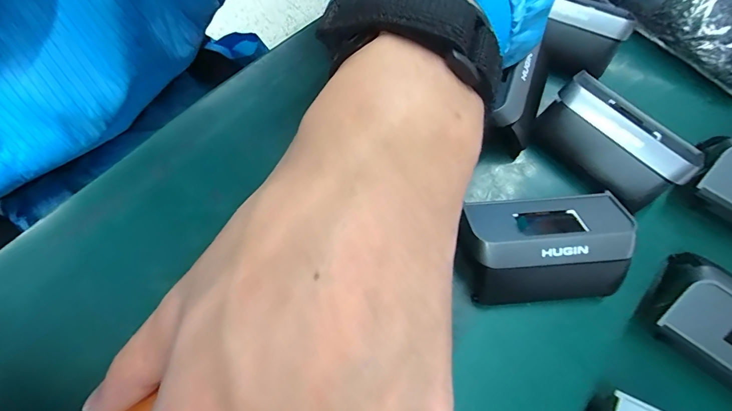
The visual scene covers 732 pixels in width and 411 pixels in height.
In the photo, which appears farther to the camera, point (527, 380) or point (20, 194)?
point (20, 194)

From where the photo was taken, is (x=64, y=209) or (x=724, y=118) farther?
(x=724, y=118)

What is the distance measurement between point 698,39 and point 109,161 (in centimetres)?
42.1

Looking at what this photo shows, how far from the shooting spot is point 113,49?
7.78 inches

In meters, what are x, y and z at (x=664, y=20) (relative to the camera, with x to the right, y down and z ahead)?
(0.183, -0.114, 0.221)

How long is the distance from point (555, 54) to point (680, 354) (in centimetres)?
17.3

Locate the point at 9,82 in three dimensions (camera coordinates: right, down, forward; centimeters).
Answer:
(-19.6, -6.8, 19.9)

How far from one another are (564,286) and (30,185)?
38.5 centimetres

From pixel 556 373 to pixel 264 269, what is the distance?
0.479ft

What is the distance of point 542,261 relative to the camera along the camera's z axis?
0.156 meters

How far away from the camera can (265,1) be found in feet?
4.051

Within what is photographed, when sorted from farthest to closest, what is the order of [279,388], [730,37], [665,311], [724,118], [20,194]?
1. [20,194]
2. [724,118]
3. [730,37]
4. [665,311]
5. [279,388]

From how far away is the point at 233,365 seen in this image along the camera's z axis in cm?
8.3

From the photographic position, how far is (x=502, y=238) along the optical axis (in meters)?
0.159

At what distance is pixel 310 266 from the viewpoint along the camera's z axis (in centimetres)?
9.0

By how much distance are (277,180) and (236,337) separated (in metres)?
0.044

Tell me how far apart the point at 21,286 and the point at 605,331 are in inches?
10.76

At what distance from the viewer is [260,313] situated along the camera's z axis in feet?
0.289

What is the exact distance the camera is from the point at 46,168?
232mm

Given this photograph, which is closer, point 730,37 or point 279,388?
point 279,388

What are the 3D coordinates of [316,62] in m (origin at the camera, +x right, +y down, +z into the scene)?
(-0.029, -0.083, 0.210)

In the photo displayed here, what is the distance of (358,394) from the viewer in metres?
0.088

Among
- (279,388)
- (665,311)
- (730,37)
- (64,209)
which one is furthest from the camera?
(730,37)
